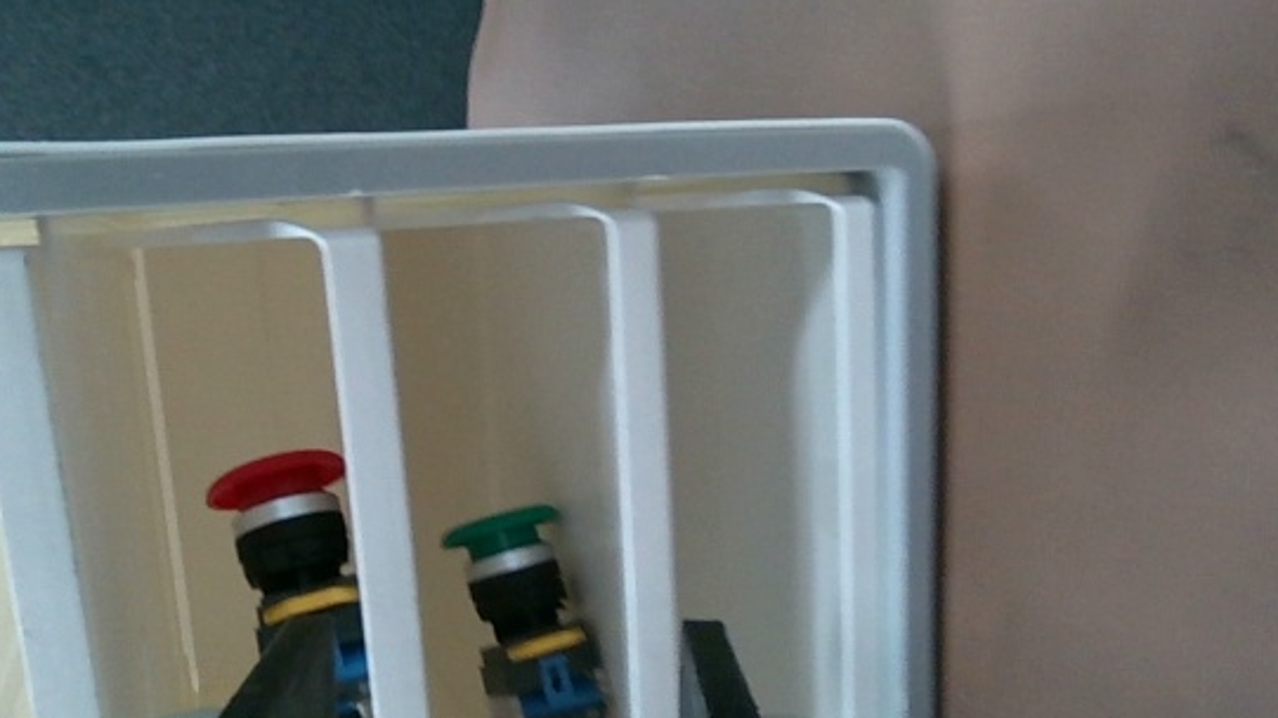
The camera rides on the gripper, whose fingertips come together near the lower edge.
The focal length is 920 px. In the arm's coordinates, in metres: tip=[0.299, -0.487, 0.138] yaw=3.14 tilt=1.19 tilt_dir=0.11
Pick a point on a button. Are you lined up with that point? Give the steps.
Button: at (291, 563)
Spot straight below the gripper: (1076, 555)
Error right in the picture ≈ -0.120 m
Error up in the picture ≈ -0.019 m
Picture right, in the arm's axes = (cos(yaw), sin(yaw)) = (cos(3.14), sin(3.14)) = (-1.000, 0.002)
Picture up, in the arm's axes = (-sin(yaw), cos(yaw)) = (-0.002, -1.000)
Move = error right × picture right + error up × picture up = -0.120 × (-1.000, 0.002) + (-0.019) × (-0.002, -1.000) = (0.120, 0.019) m
Target = tip + move = (0.299, -0.487) + (0.120, 0.019) = (0.419, -0.468) m
Length of the move = √(0.120² + 0.019²) = 0.121 m
Lined up (within 0.02 m)? 0.121 ≥ 0.02, so no
